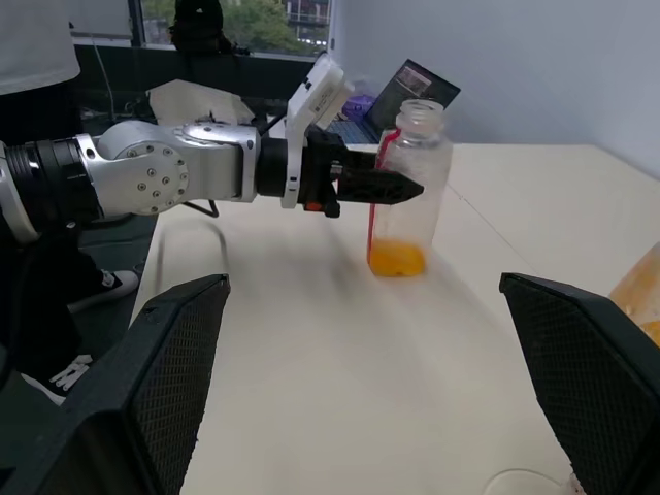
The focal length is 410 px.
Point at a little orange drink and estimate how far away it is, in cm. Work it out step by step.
Position in the image: (397, 258)
Edge pixels: (395, 275), (424, 100)
Apparent size = √((424 − 395)² + (275 − 100)²) = 177 px
Real size ≈ 16.1 cm
Distance from the camera = focal length × real size / apparent size = 410 × 16.1 / 177 = 37.3 cm
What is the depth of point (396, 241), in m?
0.38
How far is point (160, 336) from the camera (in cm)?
6.6
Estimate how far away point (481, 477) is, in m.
0.24
